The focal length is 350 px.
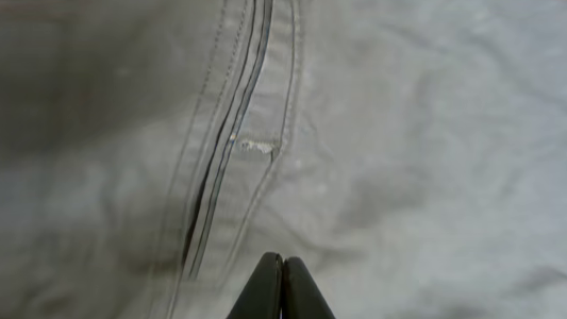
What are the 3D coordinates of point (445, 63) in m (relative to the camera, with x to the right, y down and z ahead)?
(0.094, -0.056, 0.198)

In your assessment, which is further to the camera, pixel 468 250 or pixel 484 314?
pixel 484 314

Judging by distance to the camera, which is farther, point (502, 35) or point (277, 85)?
point (502, 35)

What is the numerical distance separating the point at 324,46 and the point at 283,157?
0.198ft

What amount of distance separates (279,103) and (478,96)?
5.11 inches

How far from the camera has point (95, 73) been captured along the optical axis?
143 millimetres

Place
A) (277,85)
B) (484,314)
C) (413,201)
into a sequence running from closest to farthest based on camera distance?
(277,85)
(413,201)
(484,314)

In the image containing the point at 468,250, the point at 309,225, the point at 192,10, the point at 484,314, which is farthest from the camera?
the point at 484,314

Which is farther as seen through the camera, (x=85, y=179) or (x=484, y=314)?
(x=484, y=314)

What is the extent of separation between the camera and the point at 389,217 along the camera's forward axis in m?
0.213

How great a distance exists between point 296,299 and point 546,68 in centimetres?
24.9

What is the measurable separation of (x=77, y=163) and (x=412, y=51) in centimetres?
17.7

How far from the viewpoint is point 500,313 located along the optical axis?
27.3cm

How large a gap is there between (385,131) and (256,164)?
0.251ft

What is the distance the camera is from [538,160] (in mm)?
244

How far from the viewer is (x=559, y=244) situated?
0.905ft

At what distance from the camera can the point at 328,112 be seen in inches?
7.16

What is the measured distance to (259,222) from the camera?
0.185 m

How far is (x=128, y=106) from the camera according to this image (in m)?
0.150

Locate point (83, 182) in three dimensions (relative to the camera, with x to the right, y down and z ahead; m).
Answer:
(-0.088, 0.010, 0.153)

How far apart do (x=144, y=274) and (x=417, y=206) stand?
6.39 inches

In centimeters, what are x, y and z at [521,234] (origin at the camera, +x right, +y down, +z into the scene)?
(17.9, 5.6, 25.8)

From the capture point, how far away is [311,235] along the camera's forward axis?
19.8cm
